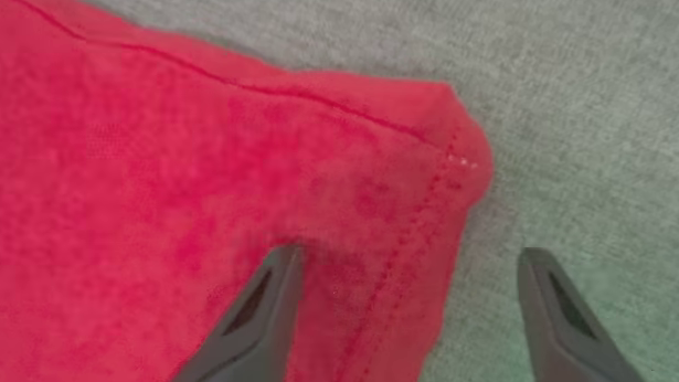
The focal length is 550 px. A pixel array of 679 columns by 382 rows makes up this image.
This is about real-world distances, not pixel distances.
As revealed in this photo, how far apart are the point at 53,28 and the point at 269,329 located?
0.291 ft

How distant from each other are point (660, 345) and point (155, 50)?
126mm

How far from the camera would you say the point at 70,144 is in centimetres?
12.5

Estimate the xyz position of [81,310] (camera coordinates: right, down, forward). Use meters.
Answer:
(-0.054, 0.025, 0.123)

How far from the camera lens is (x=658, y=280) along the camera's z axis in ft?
0.36

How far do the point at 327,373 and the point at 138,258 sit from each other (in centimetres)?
4.7

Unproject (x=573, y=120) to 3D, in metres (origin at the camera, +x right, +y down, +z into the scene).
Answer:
(0.053, -0.016, 0.116)

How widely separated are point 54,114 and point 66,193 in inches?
0.70

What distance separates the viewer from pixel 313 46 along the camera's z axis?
12.7 centimetres

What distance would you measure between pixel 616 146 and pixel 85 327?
121 millimetres

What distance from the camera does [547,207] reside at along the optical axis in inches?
4.52

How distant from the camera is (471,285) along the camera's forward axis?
0.12m

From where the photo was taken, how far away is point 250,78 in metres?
0.12

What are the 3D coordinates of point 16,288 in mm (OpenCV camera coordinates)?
(-70, 21, 126)

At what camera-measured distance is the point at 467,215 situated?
4.61 inches

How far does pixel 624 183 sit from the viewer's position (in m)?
0.11

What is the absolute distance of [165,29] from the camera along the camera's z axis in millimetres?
133
